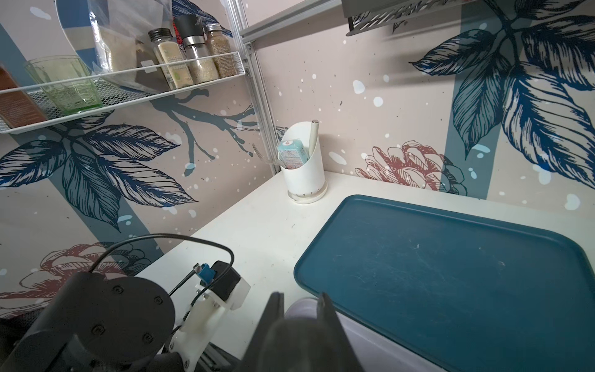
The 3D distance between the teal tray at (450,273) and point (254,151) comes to 0.640 meters.
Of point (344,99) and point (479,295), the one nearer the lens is point (479,295).
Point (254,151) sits 0.764 meters from the camera.
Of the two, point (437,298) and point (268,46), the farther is point (268,46).
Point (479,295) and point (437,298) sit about 0.054 meters from each other.
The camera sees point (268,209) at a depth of 0.583 meters.
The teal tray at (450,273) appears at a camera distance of 0.324 meters.
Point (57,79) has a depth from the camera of 0.335 meters.
